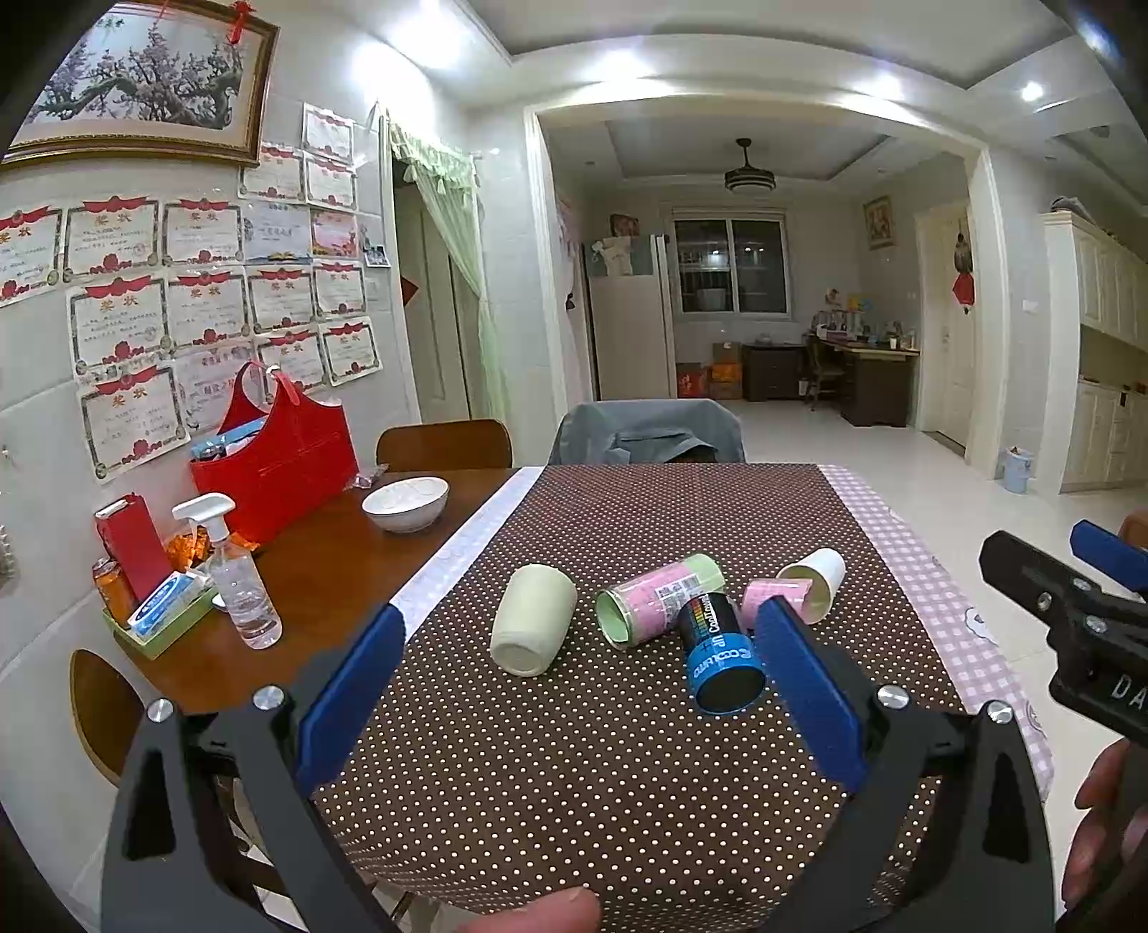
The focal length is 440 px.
The pale green cup at (533,629) measures 7.2 cm across.
From the lens, the red bag is about 78.6 cm away.
The range from the camera to the spray bottle is 43.5 cm.
In the depth comparison of the white cup at (815,580) and the brown dotted tablecloth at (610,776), the closer one is the brown dotted tablecloth.
